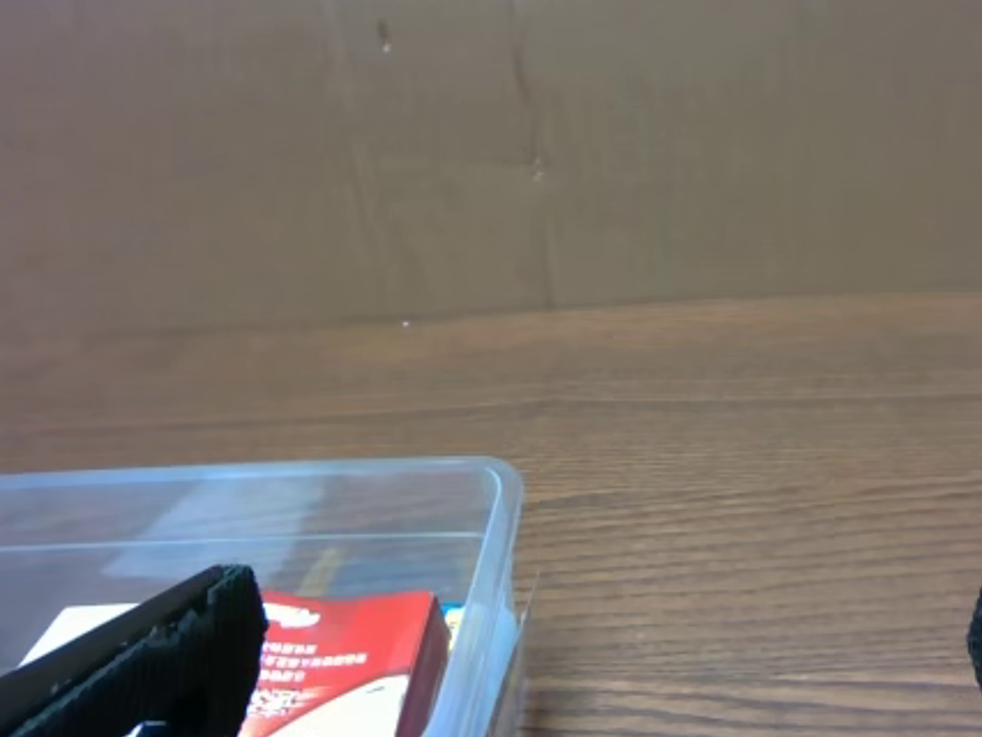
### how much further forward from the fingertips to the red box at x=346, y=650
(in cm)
10.8 cm

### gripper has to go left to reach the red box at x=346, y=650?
yes

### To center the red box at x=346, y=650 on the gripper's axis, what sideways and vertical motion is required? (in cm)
left 8.6 cm, then down 12.6 cm

